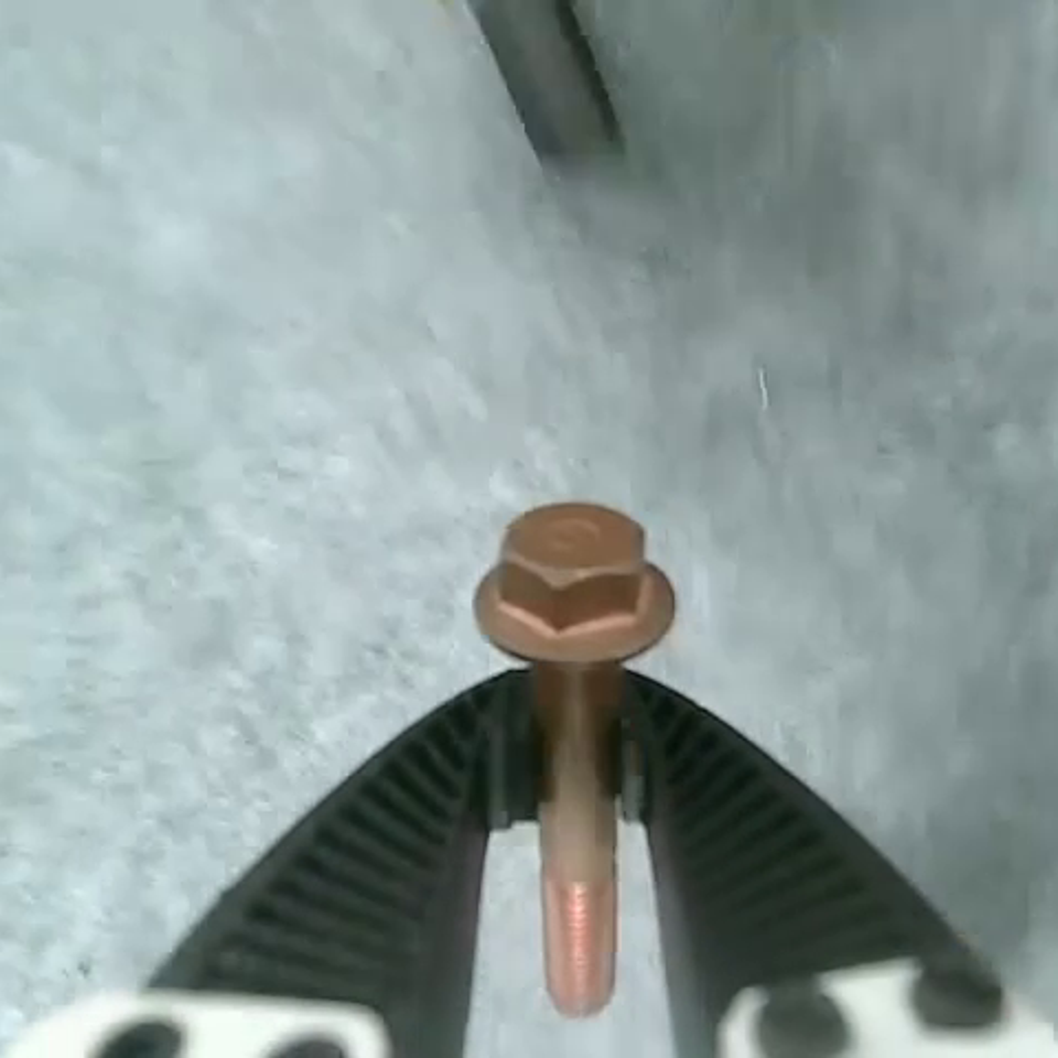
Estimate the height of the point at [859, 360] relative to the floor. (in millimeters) Its height is 0 millimeters.
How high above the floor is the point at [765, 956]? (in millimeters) Its height is 149 millimeters.
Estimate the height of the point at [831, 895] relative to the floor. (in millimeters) Its height is 142 millimeters.
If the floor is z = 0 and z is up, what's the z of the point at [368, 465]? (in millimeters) Its height is 0 millimeters.
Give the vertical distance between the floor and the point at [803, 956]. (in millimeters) Its height is 149 millimeters.
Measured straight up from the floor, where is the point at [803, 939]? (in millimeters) Its height is 147 millimeters.
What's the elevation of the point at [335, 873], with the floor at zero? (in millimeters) It's 142 millimeters up.
